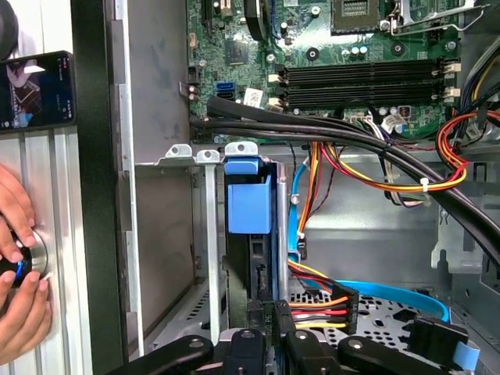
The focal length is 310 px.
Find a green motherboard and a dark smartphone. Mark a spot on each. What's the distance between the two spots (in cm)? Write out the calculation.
Green motherboard: pixel (224, 52), depth ≈ 29.8 cm
Dark smartphone: pixel (37, 93), depth ≈ 33.9 cm
Offset in the image plane ≈ 21.3 cm
Depth offset = 33.9 - 29.8 = 4.1 cm
Distance = sqrt(offset in the image plane^2 + depth offset^2) = sqrt(21.3^2 + 4.1^2) = 21.7 cm
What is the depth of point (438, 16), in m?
0.252
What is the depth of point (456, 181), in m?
0.199
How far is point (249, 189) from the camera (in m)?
0.161
